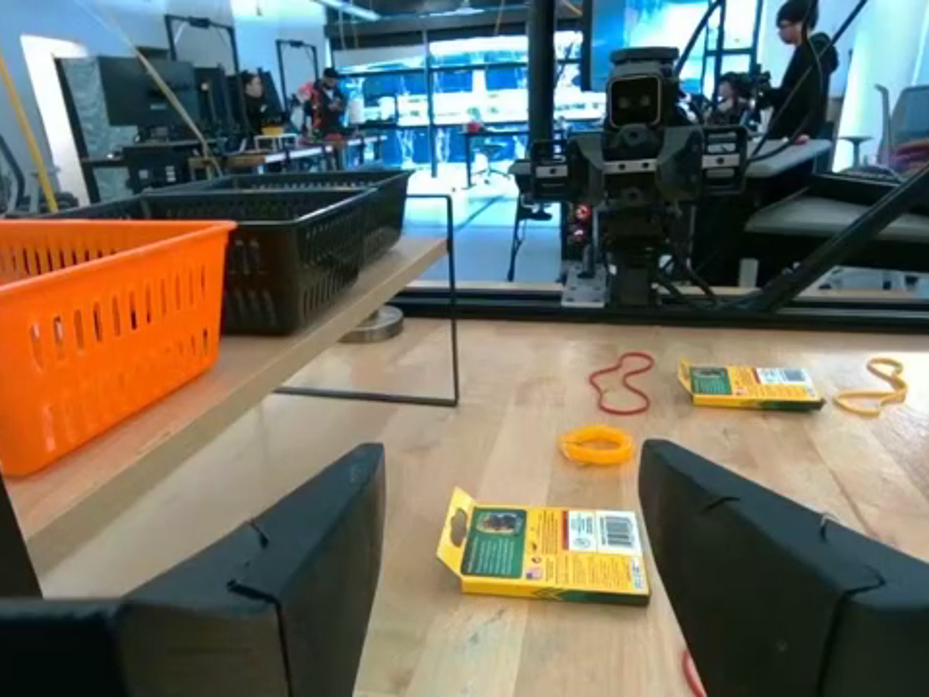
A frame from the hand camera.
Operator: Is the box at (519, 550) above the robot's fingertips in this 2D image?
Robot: nope
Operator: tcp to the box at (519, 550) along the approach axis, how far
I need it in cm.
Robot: 19cm
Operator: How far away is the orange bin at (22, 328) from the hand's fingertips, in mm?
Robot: 133mm
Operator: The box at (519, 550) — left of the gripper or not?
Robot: nope
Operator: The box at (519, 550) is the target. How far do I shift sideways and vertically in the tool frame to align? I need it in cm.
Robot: right 3cm; down 17cm
